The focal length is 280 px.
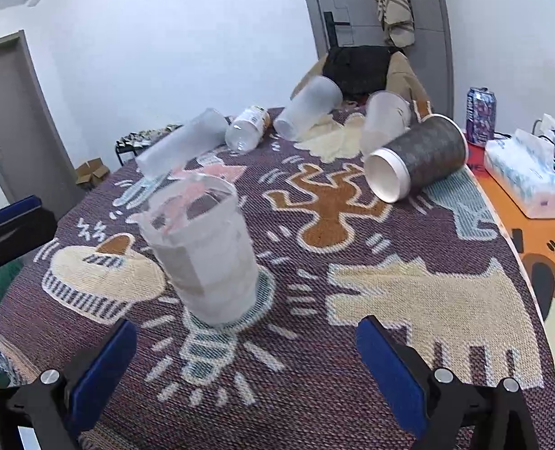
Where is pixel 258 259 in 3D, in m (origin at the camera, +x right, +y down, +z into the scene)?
(-0.018, 0.033, 0.266)

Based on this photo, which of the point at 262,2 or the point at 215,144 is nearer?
the point at 215,144

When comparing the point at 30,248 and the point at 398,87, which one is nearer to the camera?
the point at 30,248

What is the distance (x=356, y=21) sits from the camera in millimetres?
1315

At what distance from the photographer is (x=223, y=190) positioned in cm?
17.7

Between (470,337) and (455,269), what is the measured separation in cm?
7.4

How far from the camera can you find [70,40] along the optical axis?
1511 mm

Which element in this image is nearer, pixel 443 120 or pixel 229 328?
pixel 229 328

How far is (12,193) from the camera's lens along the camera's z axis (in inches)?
63.07

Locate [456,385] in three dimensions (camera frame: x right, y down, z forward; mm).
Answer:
(57, 47, 61)

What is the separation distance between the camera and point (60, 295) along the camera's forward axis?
26.0 cm

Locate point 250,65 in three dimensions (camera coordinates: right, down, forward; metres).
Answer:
(-0.147, -1.057, 1.623)

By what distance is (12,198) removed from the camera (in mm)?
1601

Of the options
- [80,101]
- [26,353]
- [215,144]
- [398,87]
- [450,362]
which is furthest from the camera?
[80,101]

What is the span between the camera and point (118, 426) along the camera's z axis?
138 millimetres

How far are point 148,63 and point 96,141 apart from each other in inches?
39.76

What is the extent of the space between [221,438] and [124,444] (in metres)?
0.074

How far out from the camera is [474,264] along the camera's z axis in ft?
0.701

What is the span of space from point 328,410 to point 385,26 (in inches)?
69.97

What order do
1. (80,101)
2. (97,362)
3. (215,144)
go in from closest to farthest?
1. (97,362)
2. (215,144)
3. (80,101)

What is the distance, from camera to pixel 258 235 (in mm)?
300

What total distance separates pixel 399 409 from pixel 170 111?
7.331 feet

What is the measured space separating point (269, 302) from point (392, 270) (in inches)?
4.38
